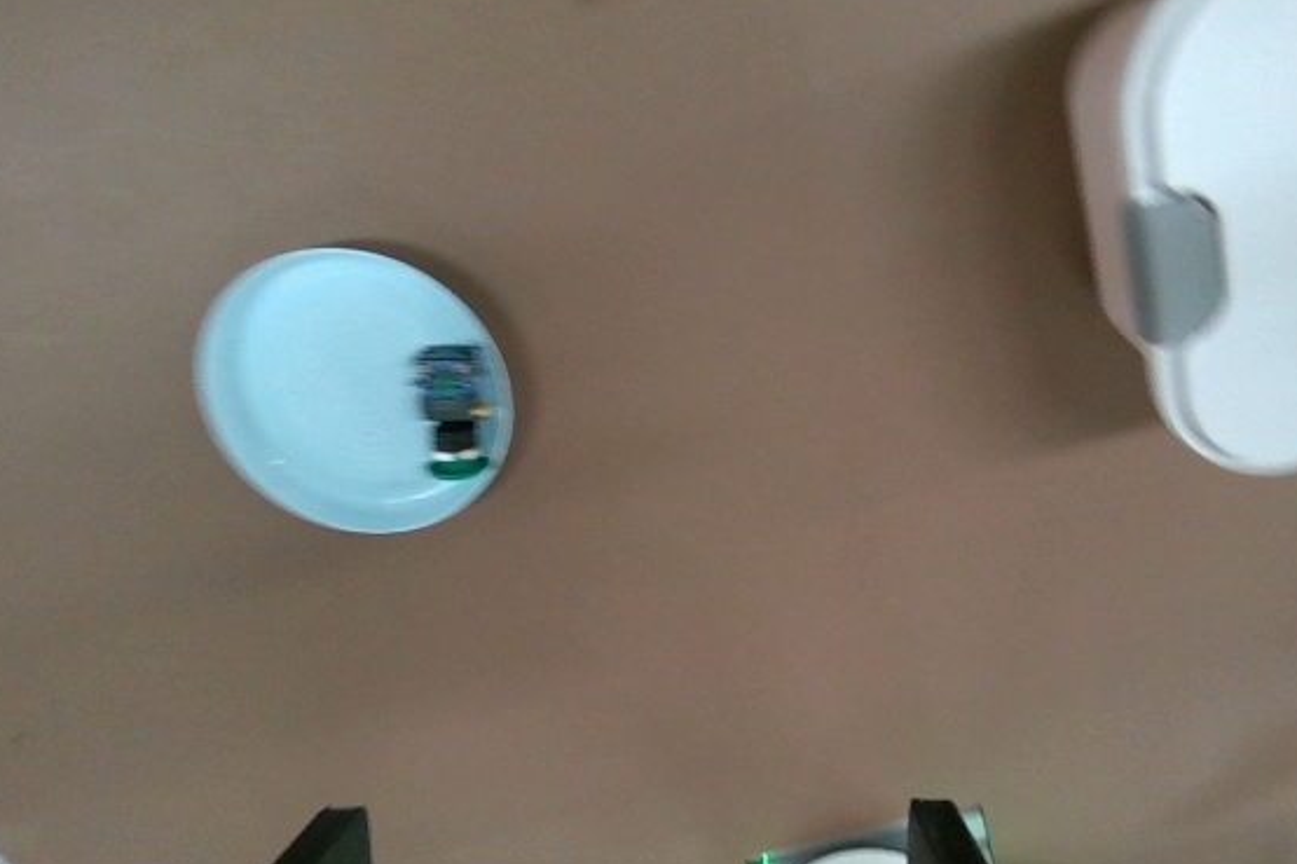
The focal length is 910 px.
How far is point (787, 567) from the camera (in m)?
0.624
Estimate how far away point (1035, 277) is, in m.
0.540
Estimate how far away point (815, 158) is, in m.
0.512
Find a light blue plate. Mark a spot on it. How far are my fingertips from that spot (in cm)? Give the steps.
Where the fingertips would meet: at (645, 819), depth ≈ 16.4 cm
Light blue plate: at (307, 347), depth ≈ 55.5 cm
Ahead = object depth − fingertip depth = 55.5 − 16.4 = 39.1 cm
Right of the fingertips ≈ -23.2 cm
Down from the fingertips ≈ -14.1 cm
Straight-line distance = √(ahead² + right² + down²) = √(39.1² + (-23.2)² + (-14.1)²) = 47.6 cm
